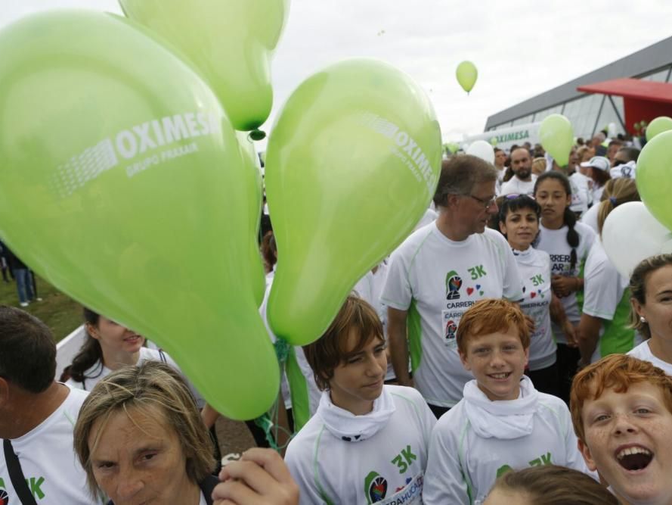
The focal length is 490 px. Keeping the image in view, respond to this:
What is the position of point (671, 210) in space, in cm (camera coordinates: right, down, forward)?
(164, -21, 239)

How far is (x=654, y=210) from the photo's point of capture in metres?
2.48

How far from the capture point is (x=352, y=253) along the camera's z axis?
118 centimetres

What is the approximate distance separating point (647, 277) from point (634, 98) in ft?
62.3

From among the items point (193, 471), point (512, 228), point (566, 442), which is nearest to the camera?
point (193, 471)

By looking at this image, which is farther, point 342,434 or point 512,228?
point 512,228

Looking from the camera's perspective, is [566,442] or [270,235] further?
[270,235]

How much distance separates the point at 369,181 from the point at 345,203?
0.25 ft

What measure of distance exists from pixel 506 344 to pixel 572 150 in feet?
32.2

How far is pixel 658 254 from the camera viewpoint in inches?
91.2

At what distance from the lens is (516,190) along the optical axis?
6119 millimetres

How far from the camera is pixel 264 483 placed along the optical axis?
1.05 metres

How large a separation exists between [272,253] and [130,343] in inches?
49.2

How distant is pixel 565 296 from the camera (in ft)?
11.3

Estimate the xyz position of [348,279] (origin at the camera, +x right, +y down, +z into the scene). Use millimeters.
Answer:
(32, 67, 1210)

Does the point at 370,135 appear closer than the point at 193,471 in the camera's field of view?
Yes

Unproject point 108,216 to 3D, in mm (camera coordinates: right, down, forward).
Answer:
(-392, -62, 857)

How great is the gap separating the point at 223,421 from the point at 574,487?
3779mm

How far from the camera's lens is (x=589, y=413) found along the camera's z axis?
57.6 inches

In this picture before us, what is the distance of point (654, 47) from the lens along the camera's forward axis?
86.4 ft

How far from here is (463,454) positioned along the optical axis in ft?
5.62

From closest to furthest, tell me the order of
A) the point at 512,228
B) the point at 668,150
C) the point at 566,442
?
the point at 566,442 < the point at 668,150 < the point at 512,228

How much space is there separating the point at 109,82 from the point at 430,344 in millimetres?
2068
